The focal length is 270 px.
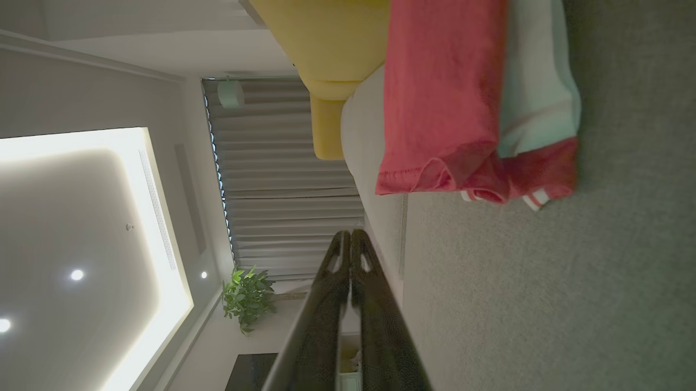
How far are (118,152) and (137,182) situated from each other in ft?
1.07

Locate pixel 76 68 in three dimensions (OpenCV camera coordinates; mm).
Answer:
(-2050, -1123, 1896)

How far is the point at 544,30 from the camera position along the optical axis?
0.353 feet

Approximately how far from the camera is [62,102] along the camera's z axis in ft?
5.90

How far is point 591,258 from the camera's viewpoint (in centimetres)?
11.3

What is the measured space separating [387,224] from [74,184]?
2507 millimetres

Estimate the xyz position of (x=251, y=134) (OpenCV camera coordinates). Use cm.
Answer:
(-129.0, -109.3, 354.9)

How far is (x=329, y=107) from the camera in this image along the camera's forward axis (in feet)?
8.66

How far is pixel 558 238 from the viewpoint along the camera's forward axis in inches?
5.07

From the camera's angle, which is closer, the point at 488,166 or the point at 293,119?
the point at 488,166

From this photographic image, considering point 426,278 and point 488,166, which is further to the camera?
point 426,278

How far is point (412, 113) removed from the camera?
16.1 centimetres

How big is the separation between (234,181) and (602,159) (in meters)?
4.06

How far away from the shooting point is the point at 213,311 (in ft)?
12.17

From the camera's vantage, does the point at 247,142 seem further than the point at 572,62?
Yes

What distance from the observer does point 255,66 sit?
263.6cm

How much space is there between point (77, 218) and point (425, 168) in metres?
2.72

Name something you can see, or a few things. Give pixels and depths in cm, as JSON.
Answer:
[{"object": "garment", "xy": [463, 109], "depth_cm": 13.0}]
